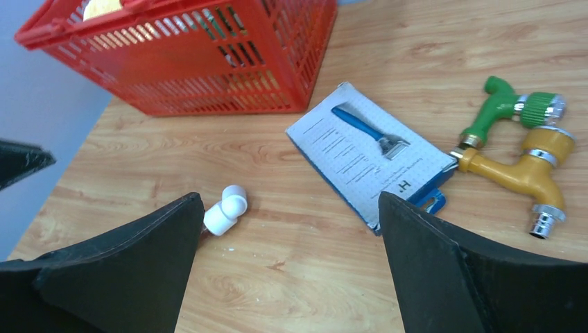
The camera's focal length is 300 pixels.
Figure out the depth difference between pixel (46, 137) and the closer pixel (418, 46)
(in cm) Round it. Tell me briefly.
Pixel (46, 137) is 24 cm farther back.

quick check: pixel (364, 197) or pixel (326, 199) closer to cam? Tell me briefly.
pixel (364, 197)

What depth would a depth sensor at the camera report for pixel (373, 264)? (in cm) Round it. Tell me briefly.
32 cm.

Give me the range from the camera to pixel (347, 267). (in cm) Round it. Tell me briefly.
The camera is 33 cm from pixel (347, 267).

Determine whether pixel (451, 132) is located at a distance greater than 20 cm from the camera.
Yep.

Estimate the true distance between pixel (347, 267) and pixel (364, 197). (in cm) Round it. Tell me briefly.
About 8 cm apart.

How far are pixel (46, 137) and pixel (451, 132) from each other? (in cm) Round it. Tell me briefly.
Close to 83 cm.

